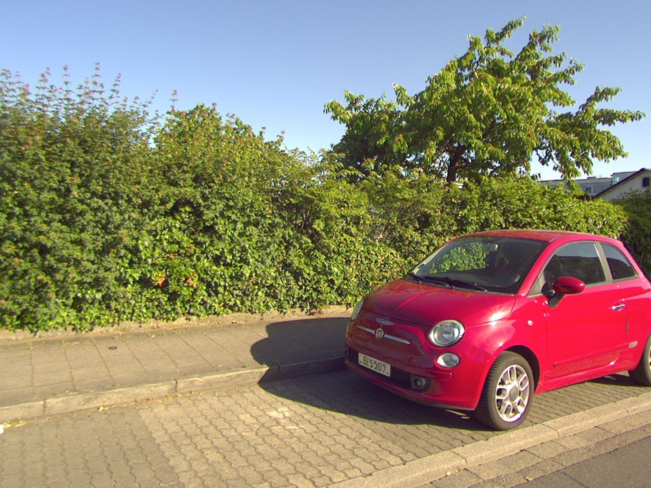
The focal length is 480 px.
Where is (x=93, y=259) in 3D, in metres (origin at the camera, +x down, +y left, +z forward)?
(0.18, 2.68, 5.42)

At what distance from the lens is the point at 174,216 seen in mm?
6044

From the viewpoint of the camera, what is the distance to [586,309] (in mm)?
4380

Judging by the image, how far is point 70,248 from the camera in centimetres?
524

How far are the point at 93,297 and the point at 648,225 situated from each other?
1219 centimetres

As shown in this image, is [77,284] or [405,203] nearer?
[77,284]

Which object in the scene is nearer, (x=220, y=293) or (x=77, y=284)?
(x=77, y=284)

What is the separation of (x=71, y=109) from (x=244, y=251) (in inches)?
104

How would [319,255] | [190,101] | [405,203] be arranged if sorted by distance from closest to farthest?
[190,101] → [319,255] → [405,203]

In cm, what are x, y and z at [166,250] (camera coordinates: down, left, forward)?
(8, 200, 597)

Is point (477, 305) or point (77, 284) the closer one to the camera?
point (477, 305)

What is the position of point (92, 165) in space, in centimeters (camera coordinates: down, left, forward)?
(-86, 266, 534)

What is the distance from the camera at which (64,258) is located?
5.03 meters

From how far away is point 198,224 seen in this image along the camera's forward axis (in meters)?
6.19

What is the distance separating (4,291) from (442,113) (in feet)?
24.1

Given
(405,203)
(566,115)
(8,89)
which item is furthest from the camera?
(566,115)

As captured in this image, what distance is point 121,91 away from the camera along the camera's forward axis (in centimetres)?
611

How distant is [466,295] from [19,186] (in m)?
4.62

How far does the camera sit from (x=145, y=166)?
19.0ft

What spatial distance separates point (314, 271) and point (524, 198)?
15.2ft

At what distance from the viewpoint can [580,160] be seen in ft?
36.8

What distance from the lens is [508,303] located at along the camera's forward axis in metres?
3.82

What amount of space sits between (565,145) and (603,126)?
856 millimetres
